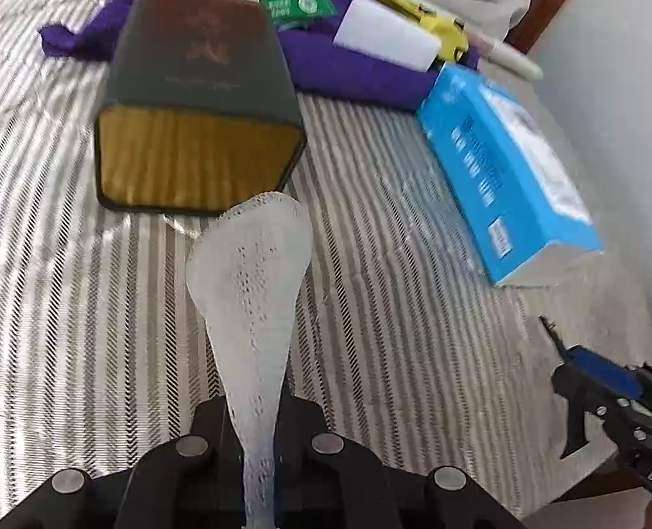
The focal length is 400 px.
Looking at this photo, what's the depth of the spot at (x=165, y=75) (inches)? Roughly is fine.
Approx. 5 inches.
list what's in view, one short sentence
There's a thick dark book with gold page edges, a blue and white box, purple fabric, a yellow item, a whitish cloth-like item and black gripper parts.
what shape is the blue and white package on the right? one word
Rectangular
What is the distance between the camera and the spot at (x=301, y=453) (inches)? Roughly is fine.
Approx. 3 inches.
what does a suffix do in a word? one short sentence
A suffix is added to the end of a word to change its meaning or grammatical role.
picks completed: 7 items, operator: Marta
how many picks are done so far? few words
7 items
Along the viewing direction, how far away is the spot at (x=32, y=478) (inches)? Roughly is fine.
Approx. 4 inches.
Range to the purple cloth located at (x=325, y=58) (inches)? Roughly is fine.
Approx. 9 inches.
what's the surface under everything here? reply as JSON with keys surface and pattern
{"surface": "fabric cover", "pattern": "striped"}
